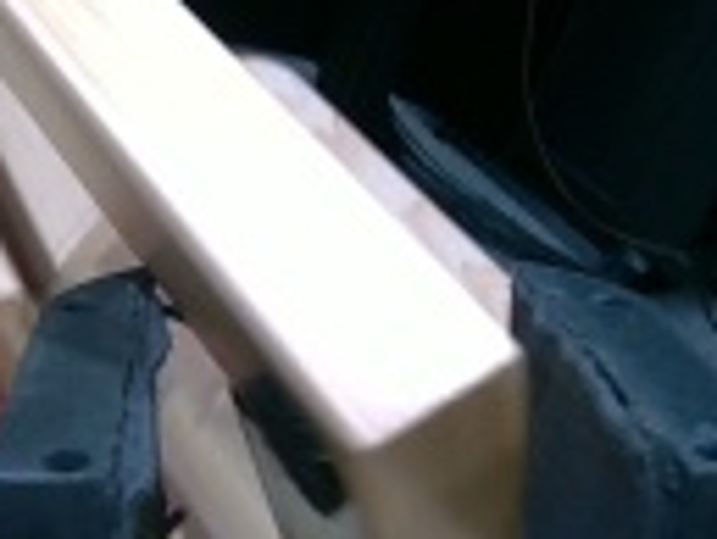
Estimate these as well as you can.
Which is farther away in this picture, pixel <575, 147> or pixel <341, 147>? pixel <575, 147>
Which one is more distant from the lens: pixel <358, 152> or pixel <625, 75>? pixel <625, 75>
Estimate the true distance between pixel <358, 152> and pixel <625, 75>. 1.10m
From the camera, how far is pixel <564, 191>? 1.78m
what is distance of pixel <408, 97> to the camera 1.83m
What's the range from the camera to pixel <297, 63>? 1.78m
